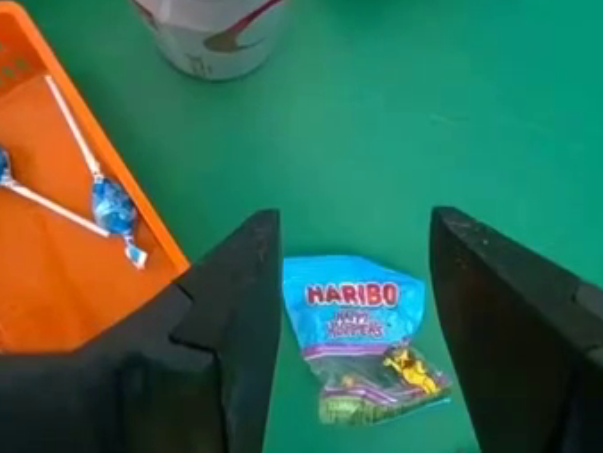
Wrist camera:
Depth estimate for the blue candy bag at pixel column 355, row 302, please.
[A] 28.0 cm
[B] 13.6 cm
[C] 57.7 cm
-> A
would the blue candy bag at pixel column 355, row 302 be more than 20 cm across
[A] Yes
[B] No
-> B
